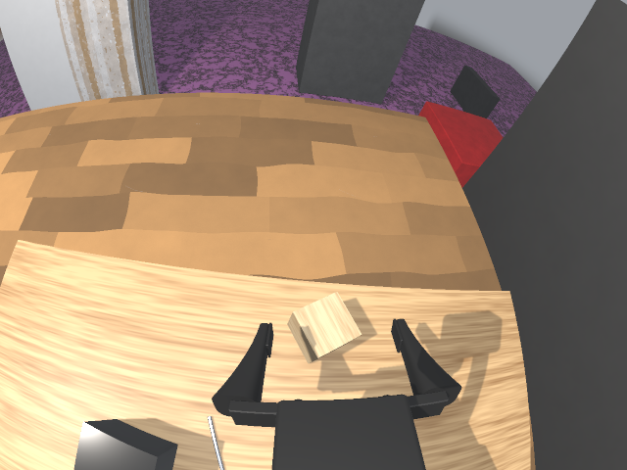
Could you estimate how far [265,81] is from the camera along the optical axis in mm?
1730

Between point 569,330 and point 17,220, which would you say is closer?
point 17,220

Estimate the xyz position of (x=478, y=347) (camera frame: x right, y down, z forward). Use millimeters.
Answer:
(167, 113, 249)

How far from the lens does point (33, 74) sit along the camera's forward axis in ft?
3.185

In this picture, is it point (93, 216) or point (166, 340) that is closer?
point (166, 340)

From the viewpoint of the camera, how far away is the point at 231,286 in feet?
0.777

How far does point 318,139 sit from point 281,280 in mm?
194

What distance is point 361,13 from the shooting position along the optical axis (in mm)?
1266

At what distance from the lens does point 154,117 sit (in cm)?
32.6

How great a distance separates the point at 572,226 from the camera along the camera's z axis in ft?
1.154

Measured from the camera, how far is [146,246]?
0.780 feet

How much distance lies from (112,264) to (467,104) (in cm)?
263.7

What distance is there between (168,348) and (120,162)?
219 mm

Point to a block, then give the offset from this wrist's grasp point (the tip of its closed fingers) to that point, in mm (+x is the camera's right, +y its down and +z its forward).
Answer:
(322,327), offset (-5, 12, 39)

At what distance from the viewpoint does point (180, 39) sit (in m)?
1.950

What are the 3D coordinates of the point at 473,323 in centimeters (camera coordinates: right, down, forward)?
(16.5, 9.1, 26.2)

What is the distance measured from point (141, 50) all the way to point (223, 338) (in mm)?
1548

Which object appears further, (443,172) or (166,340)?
(443,172)
